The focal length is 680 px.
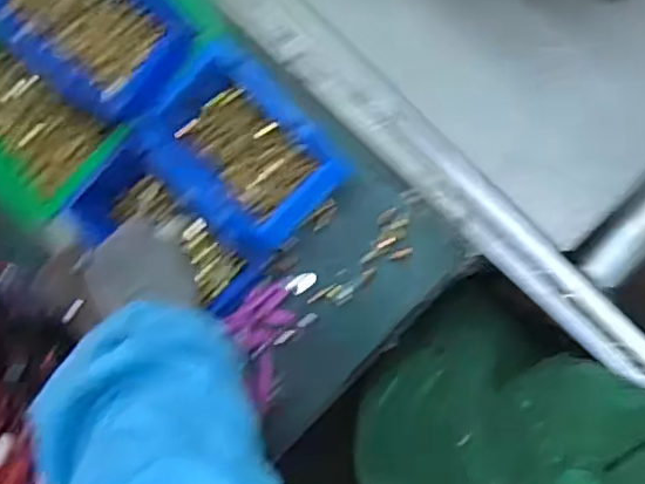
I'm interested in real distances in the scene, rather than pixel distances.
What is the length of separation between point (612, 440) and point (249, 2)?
1.681 feet

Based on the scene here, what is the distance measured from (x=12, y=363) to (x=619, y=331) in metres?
0.590

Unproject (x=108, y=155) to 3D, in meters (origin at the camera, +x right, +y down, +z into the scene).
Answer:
(-0.181, -0.076, 0.629)

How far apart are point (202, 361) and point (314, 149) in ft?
0.828

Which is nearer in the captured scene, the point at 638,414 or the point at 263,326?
the point at 638,414

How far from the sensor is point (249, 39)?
27.11 inches

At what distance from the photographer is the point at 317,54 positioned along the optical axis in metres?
0.662

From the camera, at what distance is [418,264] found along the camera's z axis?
0.623m

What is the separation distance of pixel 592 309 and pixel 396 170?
22.3cm

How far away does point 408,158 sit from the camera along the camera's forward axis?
0.638m

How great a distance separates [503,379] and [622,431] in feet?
0.466

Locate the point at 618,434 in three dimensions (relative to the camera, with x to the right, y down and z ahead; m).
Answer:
(0.196, 0.128, 0.422)

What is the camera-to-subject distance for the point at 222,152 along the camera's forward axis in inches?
25.92

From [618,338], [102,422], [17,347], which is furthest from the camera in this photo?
[17,347]

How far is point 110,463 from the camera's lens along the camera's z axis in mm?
371

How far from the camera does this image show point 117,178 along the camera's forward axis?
646 mm

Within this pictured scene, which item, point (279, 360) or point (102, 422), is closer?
point (102, 422)

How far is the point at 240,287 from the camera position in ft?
2.116

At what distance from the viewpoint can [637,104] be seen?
0.569 m

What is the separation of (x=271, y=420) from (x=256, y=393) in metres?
0.029

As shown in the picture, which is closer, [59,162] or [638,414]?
[638,414]

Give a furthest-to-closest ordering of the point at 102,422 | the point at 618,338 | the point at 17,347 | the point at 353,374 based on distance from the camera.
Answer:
the point at 17,347 → the point at 353,374 → the point at 618,338 → the point at 102,422

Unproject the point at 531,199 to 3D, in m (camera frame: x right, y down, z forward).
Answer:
(0.193, -0.039, 0.599)
